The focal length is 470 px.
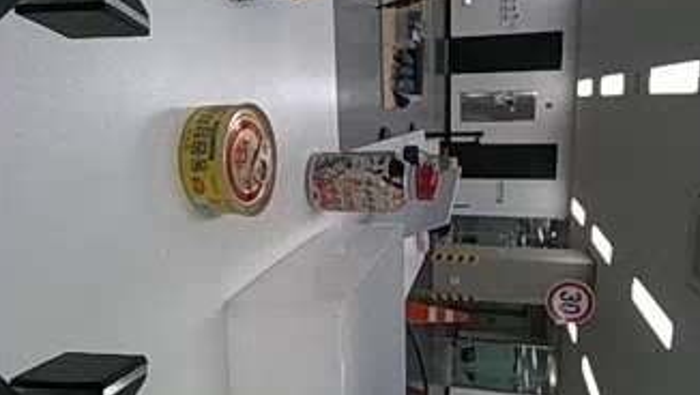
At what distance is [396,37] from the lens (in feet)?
15.768

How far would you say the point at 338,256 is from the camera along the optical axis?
0.435m

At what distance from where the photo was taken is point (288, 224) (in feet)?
1.490

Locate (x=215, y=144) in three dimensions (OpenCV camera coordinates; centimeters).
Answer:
(-8.1, -3.2, 28.5)

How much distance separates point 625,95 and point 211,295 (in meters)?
7.065

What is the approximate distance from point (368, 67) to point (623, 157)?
13.212ft

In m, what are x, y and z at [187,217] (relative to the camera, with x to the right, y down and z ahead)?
(-0.104, 0.013, 0.302)

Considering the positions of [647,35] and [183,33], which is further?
[647,35]

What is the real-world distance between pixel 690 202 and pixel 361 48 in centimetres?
325.5

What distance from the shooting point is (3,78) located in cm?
18.8

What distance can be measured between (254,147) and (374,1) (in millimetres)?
4480

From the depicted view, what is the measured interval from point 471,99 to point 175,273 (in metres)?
10.411

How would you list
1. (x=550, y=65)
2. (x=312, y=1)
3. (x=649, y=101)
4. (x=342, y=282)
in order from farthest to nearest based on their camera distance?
(x=550, y=65) → (x=649, y=101) → (x=312, y=1) → (x=342, y=282)

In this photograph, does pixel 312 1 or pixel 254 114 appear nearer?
pixel 254 114

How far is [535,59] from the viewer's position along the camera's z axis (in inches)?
375.31

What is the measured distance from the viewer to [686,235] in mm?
4095

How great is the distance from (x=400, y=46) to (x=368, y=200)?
475.0cm

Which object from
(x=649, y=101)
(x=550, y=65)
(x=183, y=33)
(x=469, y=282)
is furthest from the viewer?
(x=550, y=65)

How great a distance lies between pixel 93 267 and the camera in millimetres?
233

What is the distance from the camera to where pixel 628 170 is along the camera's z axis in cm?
592.0

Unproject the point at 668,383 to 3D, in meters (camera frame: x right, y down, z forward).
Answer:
(3.138, 1.831, 4.417)

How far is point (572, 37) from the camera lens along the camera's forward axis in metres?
9.269

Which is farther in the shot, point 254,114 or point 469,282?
point 469,282
